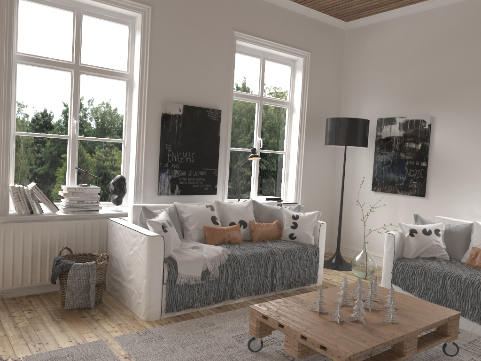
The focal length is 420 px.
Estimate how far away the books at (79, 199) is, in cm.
372.3
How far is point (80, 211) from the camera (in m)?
3.70
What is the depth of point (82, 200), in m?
3.71
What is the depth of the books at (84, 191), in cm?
371.0
